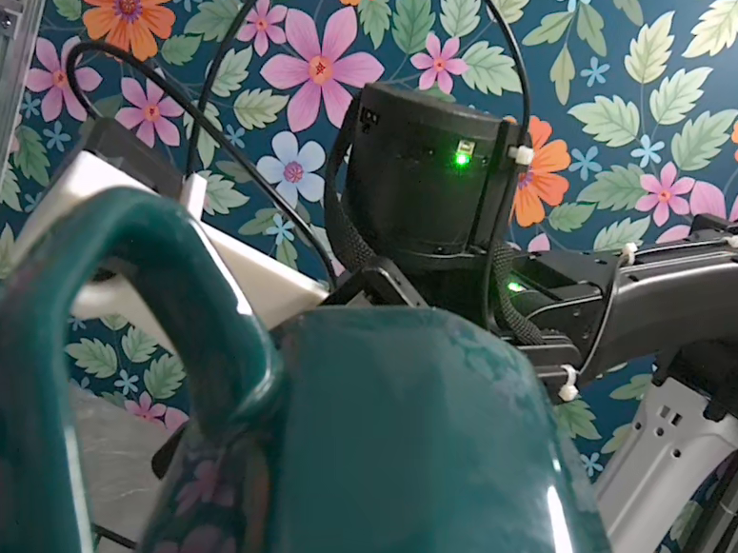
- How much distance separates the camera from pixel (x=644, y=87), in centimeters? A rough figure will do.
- 73 centimeters
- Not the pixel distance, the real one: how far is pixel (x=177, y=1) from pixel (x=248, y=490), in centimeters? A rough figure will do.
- 81 centimeters
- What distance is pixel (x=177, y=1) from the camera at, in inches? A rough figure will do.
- 31 inches
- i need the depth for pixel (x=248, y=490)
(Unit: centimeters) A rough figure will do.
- 8 centimeters
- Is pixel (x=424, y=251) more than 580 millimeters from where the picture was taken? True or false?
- False
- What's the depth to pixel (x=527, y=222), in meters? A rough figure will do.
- 0.77 meters
